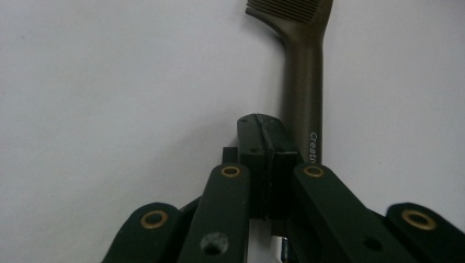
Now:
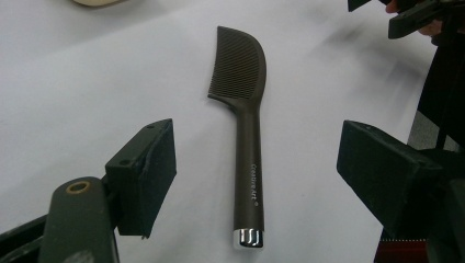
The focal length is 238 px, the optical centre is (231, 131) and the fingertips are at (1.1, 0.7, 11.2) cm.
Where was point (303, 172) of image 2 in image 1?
[378, 129]
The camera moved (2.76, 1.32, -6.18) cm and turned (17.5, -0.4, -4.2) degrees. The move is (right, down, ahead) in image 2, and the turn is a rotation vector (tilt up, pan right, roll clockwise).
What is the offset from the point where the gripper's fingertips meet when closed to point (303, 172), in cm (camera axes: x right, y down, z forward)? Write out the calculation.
Same point in image 1: (378, 129)
Lens distortion: small
With the camera's turn undone = (378, 129) rotated by (-17.5, 0.4, 4.2) degrees = (385, 216)
Parallax in x = 385 − 303 = 82 px
Pixels from centre = 385 − 231 = 154 px
Depth = (focal length × move right − pixels from centre × move ahead) / parallax = (238 × 2.76 − 154 × (-6.18)) / 82 = (656.88 − (-951.72)) / 82 = 1608.6 / 82 = 19.6 cm
Right of the camera = (x − centre x) × depth / focal length = (303 − 231) × 19.6 / 238 = 5.9 cm
Down from the camera = (y − centre y) × depth / focal length = (172 − 131) × 19.6 / 238 = 3.4 cm
From the fingertips = (right, down, depth) − fingertips = (5.9, 3.4, 19.6) − (1.1, 0.7, 11.2) = (4.8, 2.7, 8.4) cm
Would closing now pinch that exact spot? no
